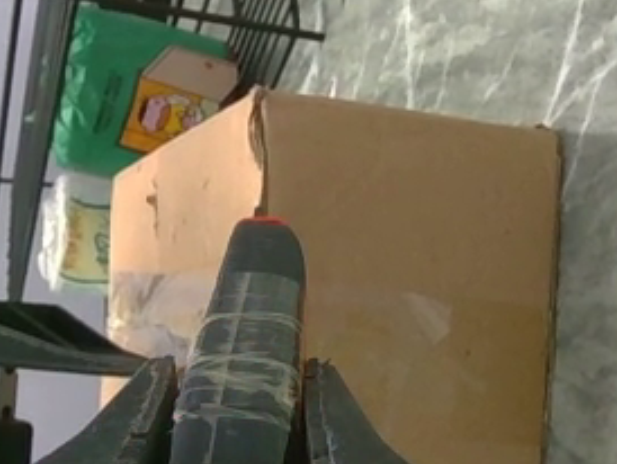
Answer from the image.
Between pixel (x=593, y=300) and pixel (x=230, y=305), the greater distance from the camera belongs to pixel (x=593, y=300).
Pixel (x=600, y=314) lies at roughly 0.273m from the camera.
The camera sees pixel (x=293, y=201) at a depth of 0.274m.
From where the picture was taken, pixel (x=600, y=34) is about 0.286m away.
